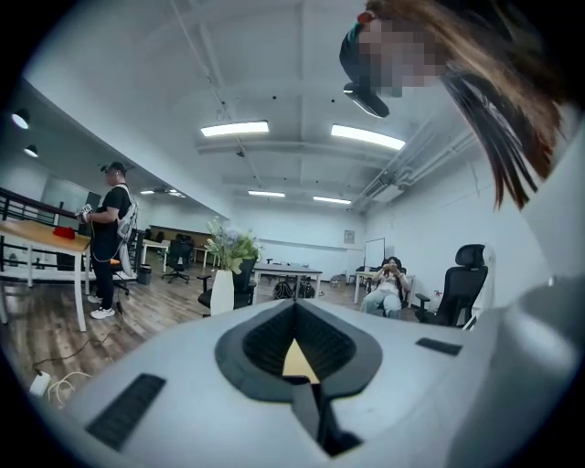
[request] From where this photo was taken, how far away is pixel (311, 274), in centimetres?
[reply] Roughly 215.1 centimetres.
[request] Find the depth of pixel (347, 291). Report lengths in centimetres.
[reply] I'd say 375.0 centimetres.
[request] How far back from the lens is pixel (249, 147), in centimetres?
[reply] Roughly 284.8 centimetres.
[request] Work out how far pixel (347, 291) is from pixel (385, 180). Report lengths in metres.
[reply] Roughly 3.173 metres in a straight line.
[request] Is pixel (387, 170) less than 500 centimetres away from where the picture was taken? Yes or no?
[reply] Yes.
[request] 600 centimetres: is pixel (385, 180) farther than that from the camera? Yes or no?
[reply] No.
